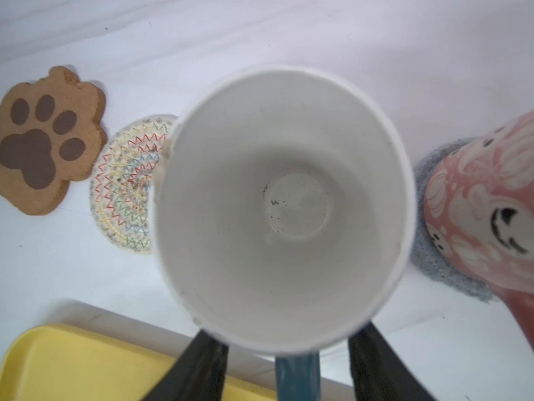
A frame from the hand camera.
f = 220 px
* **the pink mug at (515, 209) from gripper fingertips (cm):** 9.6
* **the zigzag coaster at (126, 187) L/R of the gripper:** left
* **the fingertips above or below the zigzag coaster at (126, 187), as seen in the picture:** below
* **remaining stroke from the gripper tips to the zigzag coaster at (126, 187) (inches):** 4.2
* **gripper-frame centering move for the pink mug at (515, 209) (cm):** right: 8.5; up: 4.5
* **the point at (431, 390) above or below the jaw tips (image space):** below
